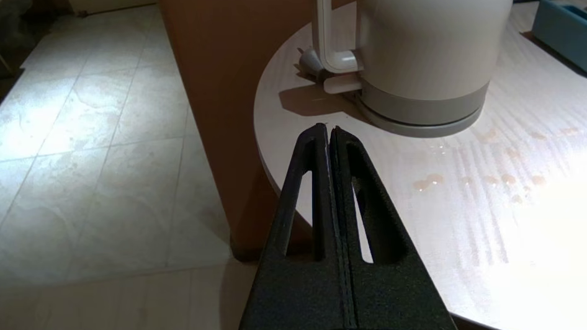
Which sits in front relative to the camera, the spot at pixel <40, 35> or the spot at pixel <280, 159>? spot at pixel <280, 159>
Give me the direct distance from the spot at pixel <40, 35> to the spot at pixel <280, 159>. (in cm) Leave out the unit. 160.2
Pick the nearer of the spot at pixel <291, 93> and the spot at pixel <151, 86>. spot at pixel <291, 93>
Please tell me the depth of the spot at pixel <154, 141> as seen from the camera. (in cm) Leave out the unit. 109.6
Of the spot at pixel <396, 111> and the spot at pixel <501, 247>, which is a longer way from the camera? spot at pixel <396, 111>
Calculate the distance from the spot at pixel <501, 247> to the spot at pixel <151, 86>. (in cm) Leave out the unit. 117.5
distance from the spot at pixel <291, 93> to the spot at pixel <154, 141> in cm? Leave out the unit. 72.2
